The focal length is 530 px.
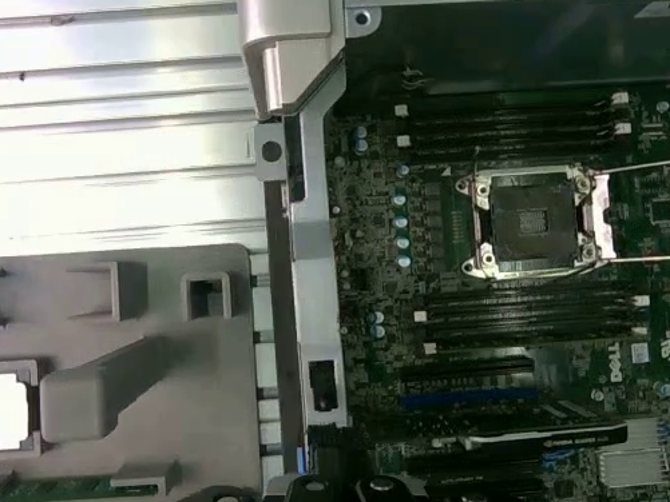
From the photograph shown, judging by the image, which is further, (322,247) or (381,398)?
(381,398)

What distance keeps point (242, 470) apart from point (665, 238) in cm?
33.5

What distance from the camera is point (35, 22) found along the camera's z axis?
0.365 metres

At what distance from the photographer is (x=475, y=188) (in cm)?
36.5

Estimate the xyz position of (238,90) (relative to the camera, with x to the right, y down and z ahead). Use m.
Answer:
(-0.069, -0.115, 0.374)

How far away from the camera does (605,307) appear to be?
36.9cm

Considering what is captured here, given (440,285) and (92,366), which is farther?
(440,285)

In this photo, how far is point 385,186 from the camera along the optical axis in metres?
0.364

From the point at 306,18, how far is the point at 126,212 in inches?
8.58

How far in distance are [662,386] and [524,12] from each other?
0.898 ft

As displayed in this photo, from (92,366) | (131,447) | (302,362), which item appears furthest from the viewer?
(131,447)

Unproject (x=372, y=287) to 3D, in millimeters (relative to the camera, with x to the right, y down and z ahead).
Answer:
(25, 25, 361)

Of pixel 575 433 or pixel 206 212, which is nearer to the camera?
pixel 575 433

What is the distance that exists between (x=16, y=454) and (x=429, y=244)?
1.016ft

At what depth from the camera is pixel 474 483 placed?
0.358 meters

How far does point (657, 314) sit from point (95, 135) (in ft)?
1.355

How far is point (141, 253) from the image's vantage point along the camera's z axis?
1.187 feet

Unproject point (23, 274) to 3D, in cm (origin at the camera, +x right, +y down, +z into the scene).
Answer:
(-21.6, 1.6, 35.3)

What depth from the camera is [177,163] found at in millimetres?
370

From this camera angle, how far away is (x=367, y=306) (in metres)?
0.360

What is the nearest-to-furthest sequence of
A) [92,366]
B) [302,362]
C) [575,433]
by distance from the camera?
1. [302,362]
2. [92,366]
3. [575,433]

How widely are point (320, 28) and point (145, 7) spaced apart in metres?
0.225

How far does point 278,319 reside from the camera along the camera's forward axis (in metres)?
0.357
